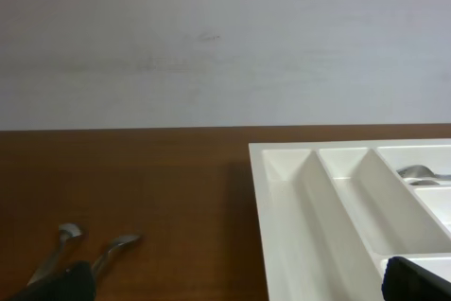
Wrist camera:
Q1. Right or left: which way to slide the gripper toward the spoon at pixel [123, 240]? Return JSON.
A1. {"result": "left"}

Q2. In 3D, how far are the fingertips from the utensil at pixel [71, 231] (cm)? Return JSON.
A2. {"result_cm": 32.5}

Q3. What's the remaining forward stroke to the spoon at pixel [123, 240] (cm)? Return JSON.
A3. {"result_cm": 19.9}

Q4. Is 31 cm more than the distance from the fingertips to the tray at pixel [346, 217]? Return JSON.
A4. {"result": true}

